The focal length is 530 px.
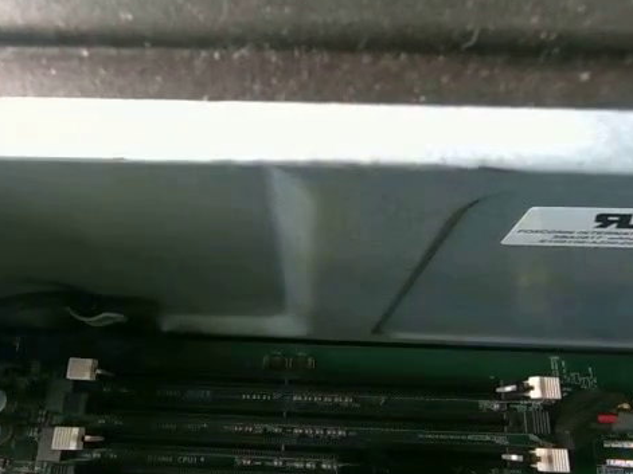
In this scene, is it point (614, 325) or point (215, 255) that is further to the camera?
point (614, 325)

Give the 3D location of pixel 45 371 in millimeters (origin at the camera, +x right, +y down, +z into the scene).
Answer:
(-93, 46, 177)

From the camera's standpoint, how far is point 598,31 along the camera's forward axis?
4.2 centimetres

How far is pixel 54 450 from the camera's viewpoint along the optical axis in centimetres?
16.6

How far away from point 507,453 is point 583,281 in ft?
0.267

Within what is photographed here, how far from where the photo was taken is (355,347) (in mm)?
181

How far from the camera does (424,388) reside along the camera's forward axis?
176mm

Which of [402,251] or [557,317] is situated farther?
[557,317]

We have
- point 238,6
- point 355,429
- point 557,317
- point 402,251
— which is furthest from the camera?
point 355,429

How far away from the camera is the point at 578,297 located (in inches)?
4.85

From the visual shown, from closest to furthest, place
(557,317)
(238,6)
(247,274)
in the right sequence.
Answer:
(238,6) → (247,274) → (557,317)

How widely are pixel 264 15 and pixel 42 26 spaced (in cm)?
1.8

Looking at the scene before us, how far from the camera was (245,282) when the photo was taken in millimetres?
129

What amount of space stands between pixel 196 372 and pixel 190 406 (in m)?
0.011

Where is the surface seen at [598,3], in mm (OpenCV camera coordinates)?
(23, -19, 43)

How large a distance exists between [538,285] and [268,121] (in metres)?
0.092

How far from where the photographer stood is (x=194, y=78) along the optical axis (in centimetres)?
4.2

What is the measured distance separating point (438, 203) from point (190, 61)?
4.5 cm

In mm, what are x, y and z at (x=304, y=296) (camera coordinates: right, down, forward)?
(-3, 15, 133)

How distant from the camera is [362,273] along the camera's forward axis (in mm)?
110

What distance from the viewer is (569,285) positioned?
114 mm

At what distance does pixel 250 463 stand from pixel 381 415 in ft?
0.145

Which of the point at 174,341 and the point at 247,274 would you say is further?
the point at 174,341
